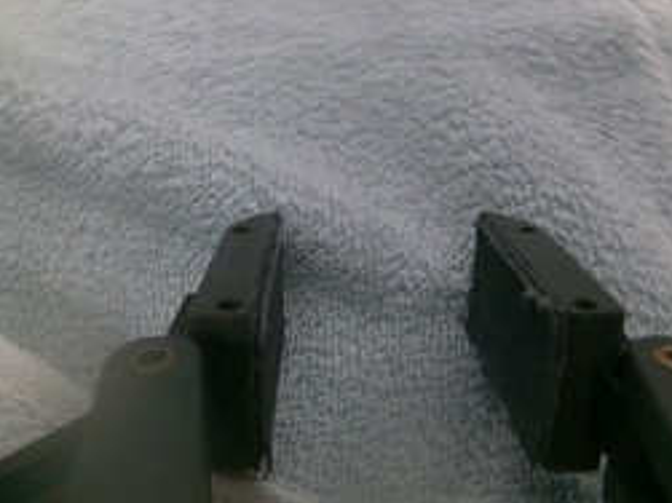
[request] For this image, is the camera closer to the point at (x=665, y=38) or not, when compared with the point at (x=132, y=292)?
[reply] no
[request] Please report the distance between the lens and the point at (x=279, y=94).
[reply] I'd estimate 5.5 inches.
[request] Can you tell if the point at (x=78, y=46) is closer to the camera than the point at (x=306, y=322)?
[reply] no
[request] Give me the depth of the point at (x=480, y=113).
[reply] About 5.0 inches.
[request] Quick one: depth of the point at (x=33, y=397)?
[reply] I'd say 3.8 inches.
